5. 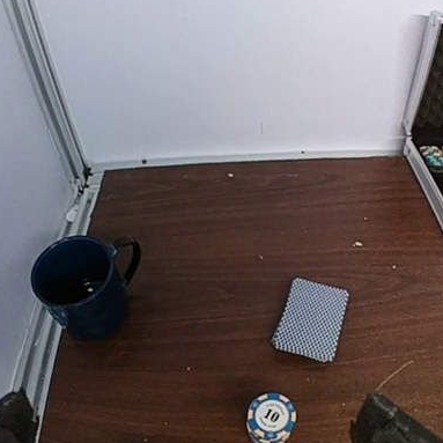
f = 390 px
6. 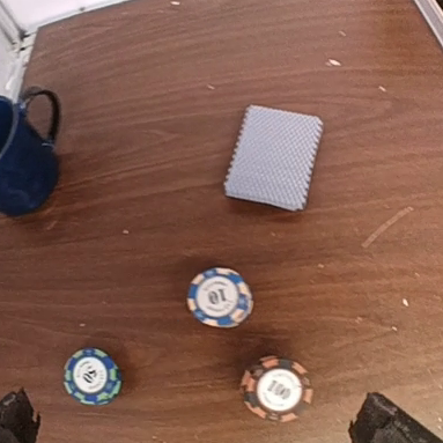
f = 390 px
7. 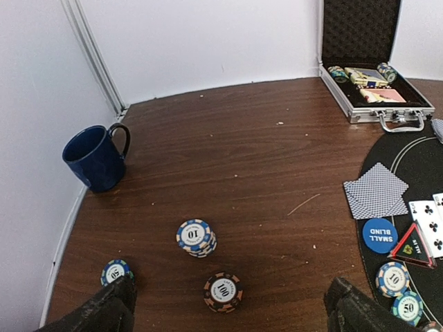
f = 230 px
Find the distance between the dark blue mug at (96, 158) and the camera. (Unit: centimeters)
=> 31.6
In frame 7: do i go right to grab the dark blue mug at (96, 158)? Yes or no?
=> No.
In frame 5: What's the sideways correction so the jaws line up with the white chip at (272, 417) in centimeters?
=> right by 6.6
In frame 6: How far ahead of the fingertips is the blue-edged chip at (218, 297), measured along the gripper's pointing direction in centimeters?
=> 15.3
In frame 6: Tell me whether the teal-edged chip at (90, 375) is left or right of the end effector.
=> left
